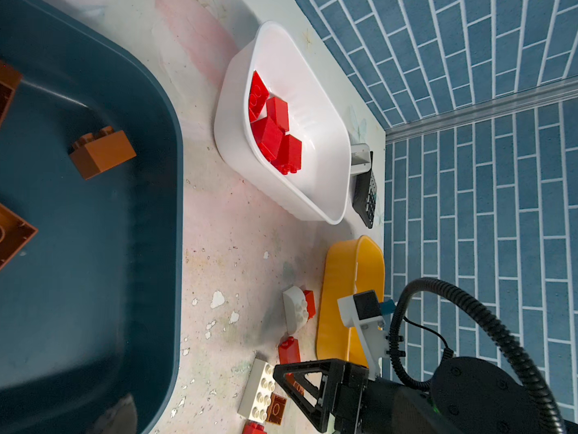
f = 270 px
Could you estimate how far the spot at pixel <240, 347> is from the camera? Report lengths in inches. Somewhere near 12.9 inches.
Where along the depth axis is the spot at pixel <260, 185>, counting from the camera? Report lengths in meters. 0.362 meters, roughly.
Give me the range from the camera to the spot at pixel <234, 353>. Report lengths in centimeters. It's roughly 31.8 centimeters from the lens.
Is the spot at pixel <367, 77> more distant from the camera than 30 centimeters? Yes
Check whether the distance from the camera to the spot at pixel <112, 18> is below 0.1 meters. No
